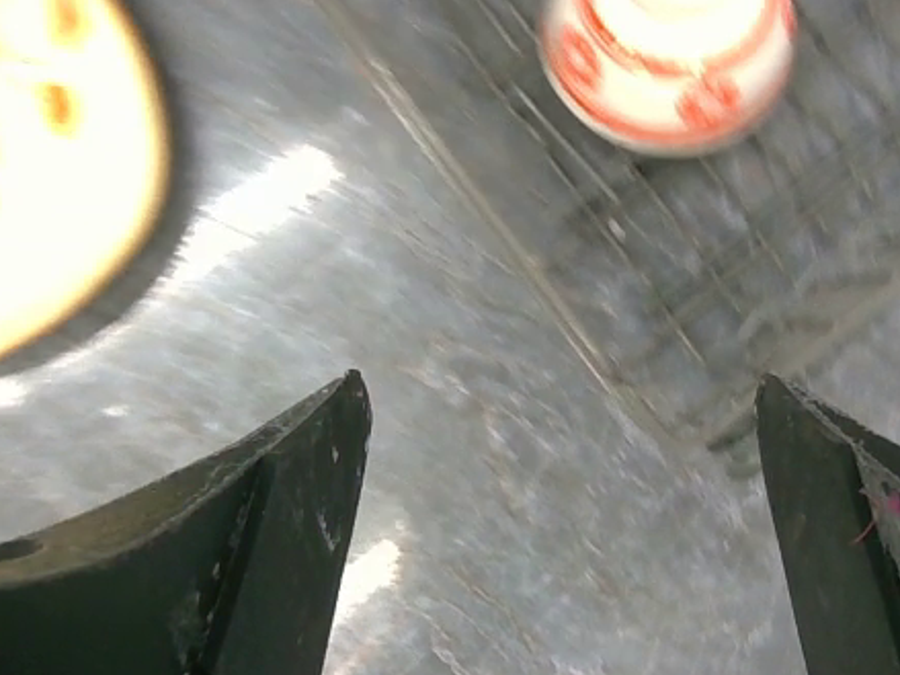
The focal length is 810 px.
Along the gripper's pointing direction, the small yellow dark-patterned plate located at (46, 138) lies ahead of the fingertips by 18 cm.
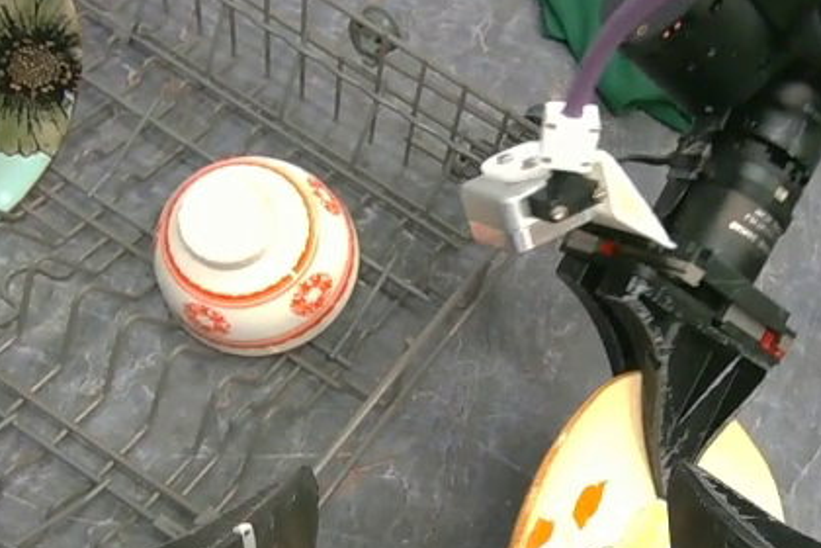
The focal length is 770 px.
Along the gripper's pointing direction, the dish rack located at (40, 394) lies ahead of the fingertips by 17 cm.
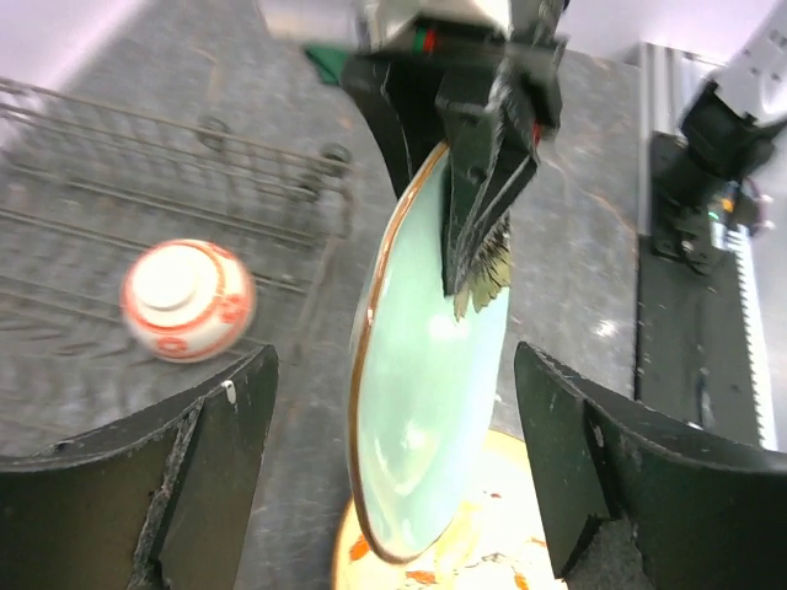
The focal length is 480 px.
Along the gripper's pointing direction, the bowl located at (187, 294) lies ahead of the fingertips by 17 cm.
